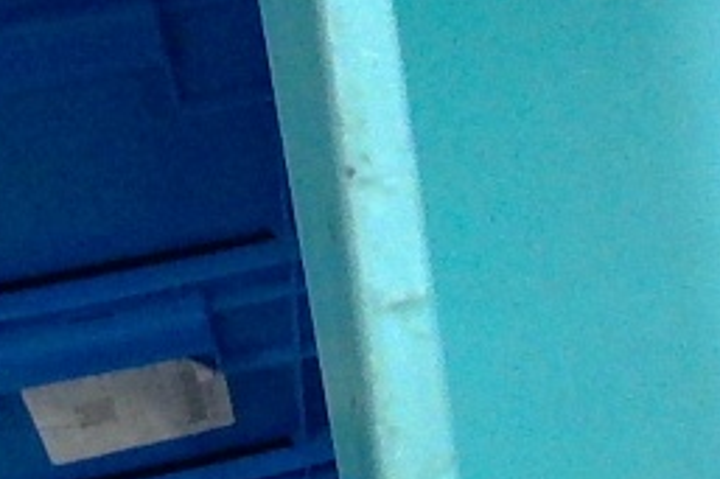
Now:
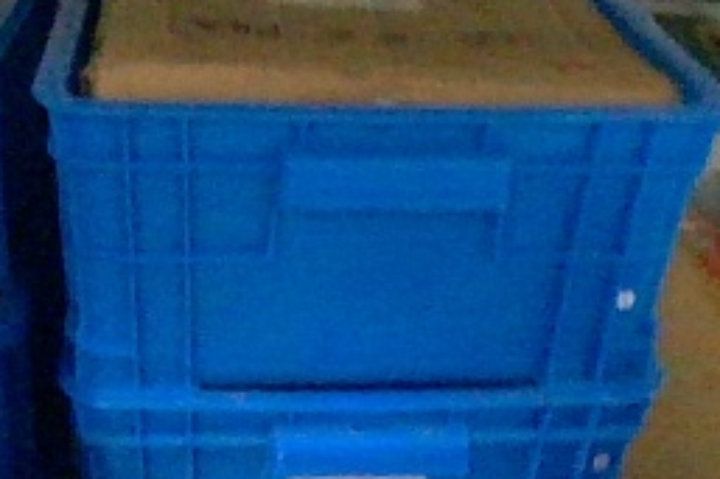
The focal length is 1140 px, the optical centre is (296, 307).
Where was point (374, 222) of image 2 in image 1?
[13, 100]
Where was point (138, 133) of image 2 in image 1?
out of view
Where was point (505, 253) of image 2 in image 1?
[192, 104]
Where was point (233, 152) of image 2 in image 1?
out of view
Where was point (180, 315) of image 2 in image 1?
out of view
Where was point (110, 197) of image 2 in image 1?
out of view
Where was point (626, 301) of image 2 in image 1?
hidden
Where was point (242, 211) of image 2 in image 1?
out of view
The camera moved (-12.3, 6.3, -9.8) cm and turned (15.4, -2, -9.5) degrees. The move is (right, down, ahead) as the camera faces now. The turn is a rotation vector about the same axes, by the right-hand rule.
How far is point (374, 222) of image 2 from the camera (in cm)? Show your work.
In image 1: (13, 100)
Lens distortion: small
Without the rotation = (13, 100) rotated by (-15.4, 2, 9.5) degrees = (71, 368)
Parallax in x = 71 - 374 = -303 px
Pixels from centre = 71 - 296 = -225 px
Depth = (focal length * move right - pixels from centre * move ahead) / parallax = (1140 * (-12.3) - (-225) * (-9.8)) / (-303) = (-14022 - 2205) / (-303) = -16227 / (-303) = 53.6 cm
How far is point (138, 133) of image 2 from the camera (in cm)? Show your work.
In image 1: out of view, so can't triangulate
Depth: about 49.9 cm
